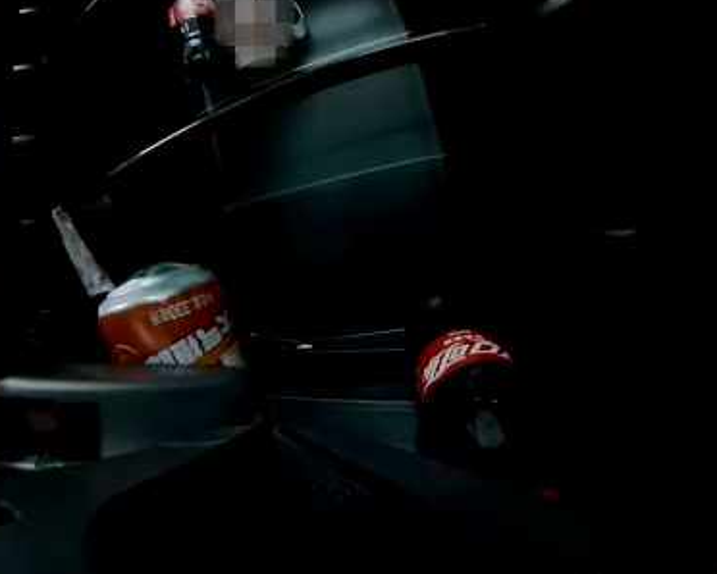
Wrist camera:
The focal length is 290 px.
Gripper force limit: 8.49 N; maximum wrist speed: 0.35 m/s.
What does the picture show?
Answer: A very dark view of an orange can with a silver end and dark bottles with red labels among shiny black surfaces.
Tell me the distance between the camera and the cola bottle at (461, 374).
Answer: 15.0 cm
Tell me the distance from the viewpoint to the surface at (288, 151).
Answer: 32.5 cm
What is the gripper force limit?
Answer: The gripper force limit is 8.49 N.
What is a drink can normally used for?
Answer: Holding a beverage
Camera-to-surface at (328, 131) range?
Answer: 31.3 cm
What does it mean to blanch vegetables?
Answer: Boil briefly, then cool quickly
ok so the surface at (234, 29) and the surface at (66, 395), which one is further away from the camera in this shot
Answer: The surface at (234, 29)
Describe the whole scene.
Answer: The scene is very dimly lit, with glossy dark surfaces and a curved edge catching the light. An orange and silver can is on the left, and a dark bottle with a red label is on the lower right. Another red-labelled bottle is partly visible at the top, next to a pixelated patch.
